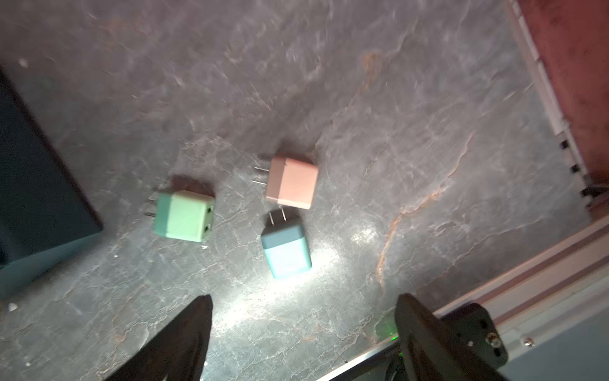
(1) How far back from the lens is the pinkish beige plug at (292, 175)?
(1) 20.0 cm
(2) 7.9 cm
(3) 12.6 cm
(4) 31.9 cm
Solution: (1) 20.0 cm
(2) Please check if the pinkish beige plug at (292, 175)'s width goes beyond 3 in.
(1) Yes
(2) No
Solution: (2) No
